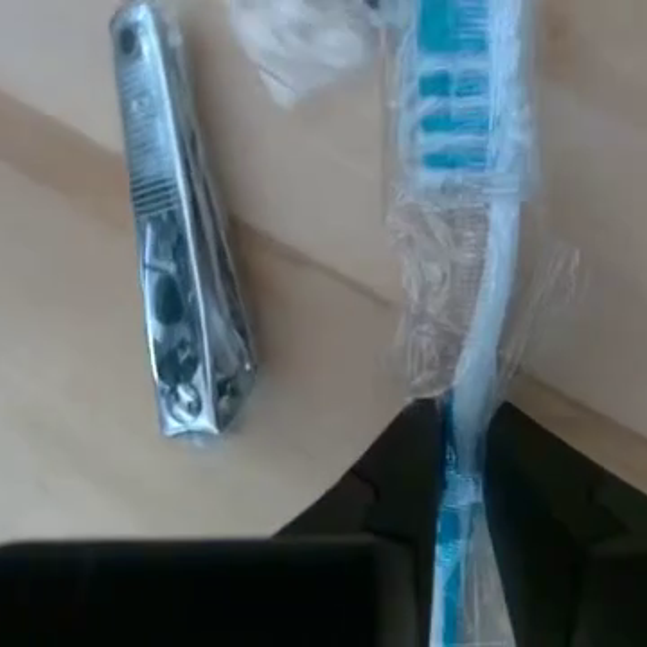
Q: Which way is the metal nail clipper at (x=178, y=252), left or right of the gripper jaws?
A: left
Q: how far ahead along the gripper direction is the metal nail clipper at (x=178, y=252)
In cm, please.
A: roughly 0.8 cm
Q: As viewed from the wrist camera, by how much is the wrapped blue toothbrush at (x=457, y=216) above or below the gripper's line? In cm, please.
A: up by 3.9 cm
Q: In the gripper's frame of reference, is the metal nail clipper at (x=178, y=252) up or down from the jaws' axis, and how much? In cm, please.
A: up by 3.2 cm
